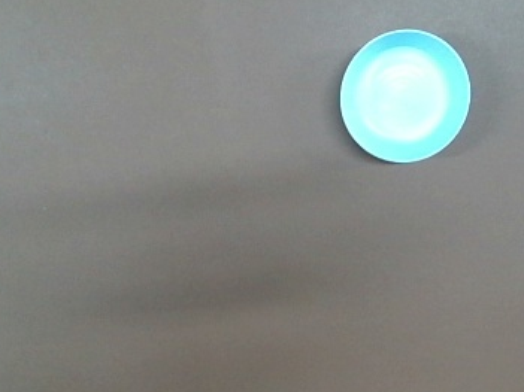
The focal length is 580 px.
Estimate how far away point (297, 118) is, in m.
0.589
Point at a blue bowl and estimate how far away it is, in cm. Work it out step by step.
Location: (405, 96)
Edge pixels: (405, 30), (405, 163)
Span in pixels = 163 - 30 = 133 px
Actual span ≈ 12.3 cm
Depth = focal length * actual span / span in pixels = 580 * 12.3 / 133 = 53.6 cm
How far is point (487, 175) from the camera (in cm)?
59.1
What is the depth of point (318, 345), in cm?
65.9
